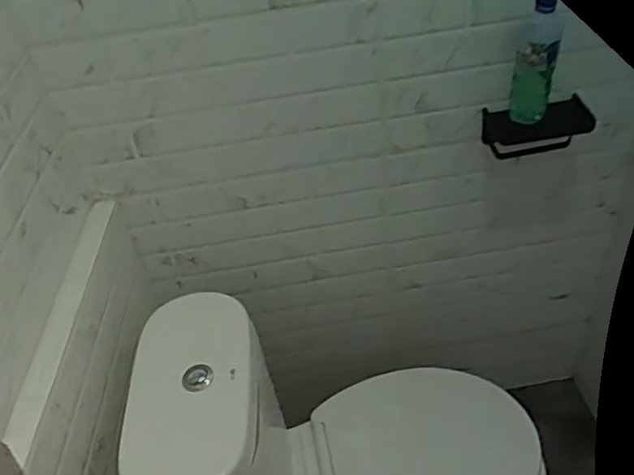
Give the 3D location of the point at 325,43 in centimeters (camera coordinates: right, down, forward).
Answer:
(1.3, -31.1, 99.2)

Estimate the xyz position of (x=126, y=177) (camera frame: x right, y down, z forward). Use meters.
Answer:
(-0.341, -0.107, 1.109)

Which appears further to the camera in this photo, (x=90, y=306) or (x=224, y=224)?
(x=224, y=224)

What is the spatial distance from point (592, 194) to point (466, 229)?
0.256m

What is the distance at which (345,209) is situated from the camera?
1.214 meters

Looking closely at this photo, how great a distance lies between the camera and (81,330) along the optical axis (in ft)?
3.040

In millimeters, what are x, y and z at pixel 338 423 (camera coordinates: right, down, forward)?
(42, 359, 1195)

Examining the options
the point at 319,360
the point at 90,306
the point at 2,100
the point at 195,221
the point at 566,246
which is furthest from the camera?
the point at 319,360

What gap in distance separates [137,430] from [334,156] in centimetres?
56.6

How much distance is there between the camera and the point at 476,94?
1.075 m

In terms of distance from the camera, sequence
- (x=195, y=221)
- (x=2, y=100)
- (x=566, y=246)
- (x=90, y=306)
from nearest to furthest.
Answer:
(x=2, y=100)
(x=90, y=306)
(x=195, y=221)
(x=566, y=246)

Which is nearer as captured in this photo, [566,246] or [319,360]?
[566,246]

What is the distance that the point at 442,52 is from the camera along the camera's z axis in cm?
101.2

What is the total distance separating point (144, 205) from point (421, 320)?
0.676 meters

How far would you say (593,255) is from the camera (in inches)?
53.45

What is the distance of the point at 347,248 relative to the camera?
4.204 feet

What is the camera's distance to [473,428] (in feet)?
4.015

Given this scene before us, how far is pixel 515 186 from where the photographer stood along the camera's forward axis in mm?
1204

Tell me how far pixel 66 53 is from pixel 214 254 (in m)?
0.467

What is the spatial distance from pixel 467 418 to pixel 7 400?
84.1cm

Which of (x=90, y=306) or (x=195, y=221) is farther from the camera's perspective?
(x=195, y=221)

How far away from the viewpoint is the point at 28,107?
987 mm

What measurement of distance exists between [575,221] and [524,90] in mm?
392
